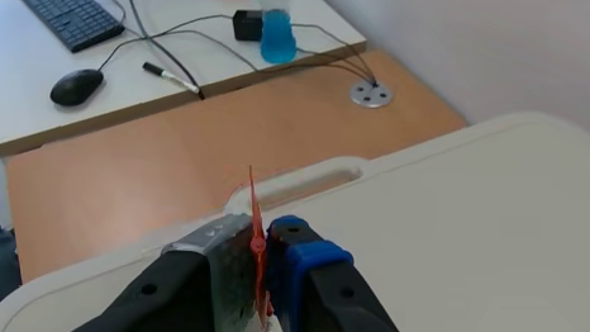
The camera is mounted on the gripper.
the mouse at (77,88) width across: 2.2 inches
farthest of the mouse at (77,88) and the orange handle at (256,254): the mouse
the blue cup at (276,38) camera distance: 36.2 inches
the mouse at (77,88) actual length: 3.5 inches
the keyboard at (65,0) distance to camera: 42.1 inches
